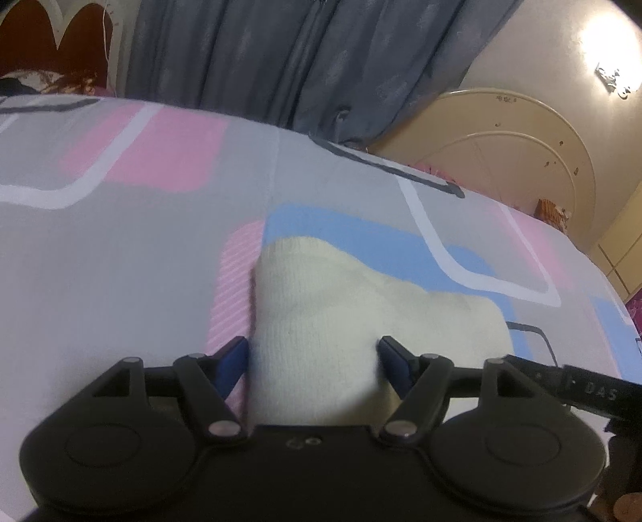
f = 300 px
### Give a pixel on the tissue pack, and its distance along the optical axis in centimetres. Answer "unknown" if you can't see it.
unknown

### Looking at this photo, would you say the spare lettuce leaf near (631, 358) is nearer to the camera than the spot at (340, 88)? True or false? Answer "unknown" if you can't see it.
unknown

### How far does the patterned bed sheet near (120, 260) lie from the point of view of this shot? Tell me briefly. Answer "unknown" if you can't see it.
Estimated at 14.6 cm.

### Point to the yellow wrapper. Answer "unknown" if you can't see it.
unknown

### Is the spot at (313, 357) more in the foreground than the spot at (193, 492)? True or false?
false

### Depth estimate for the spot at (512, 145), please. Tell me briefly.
About 116.1 cm from the camera.

